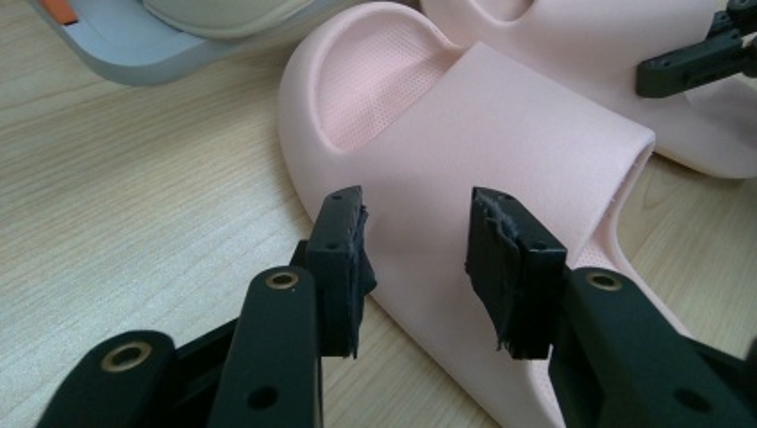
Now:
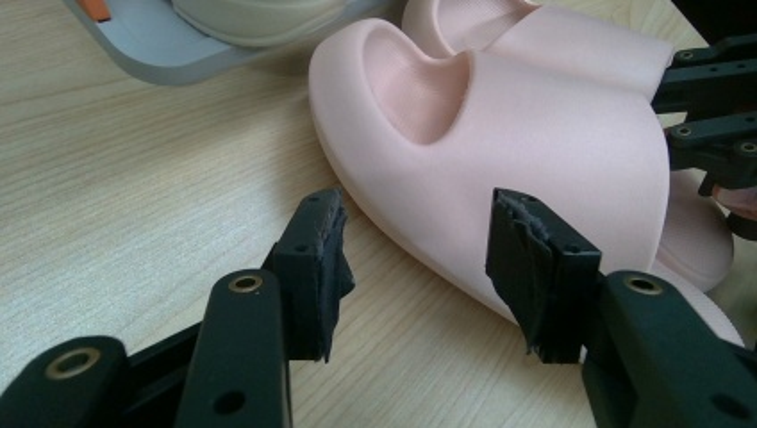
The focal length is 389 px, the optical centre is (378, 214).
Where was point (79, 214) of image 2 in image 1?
[52, 224]
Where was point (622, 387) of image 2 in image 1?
on the gripper
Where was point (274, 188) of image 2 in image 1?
[256, 185]
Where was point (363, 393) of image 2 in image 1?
[357, 398]
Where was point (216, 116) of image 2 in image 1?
[194, 114]
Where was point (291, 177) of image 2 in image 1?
[275, 172]
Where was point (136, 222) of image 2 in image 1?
[111, 228]
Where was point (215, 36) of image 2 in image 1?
[187, 31]
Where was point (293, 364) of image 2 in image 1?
hidden
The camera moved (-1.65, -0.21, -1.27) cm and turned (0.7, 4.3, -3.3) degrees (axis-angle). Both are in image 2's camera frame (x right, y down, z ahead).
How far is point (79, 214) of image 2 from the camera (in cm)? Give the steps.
Match in image 1: (52, 224)
Lens distortion: small
Corrected for the turn = (52, 224) rotated by (-0.7, -4.3, 3.3) degrees = (-1, 209)
Parallax in x = -1 - 79 = -80 px
Pixels from centre = -1 - 378 = -379 px
Depth = (focal length * move right - pixels from centre * move ahead) / parallax = (389 * (-1.65) - (-379) * (-1.27)) / (-80) = (-641.85 - 481.33) / (-80) = -1123.18 / (-80) = 14.0 cm
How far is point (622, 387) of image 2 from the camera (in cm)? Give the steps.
Match in image 1: it moves with the camera, so can't triangulate
Depth ≈ 6.6 cm
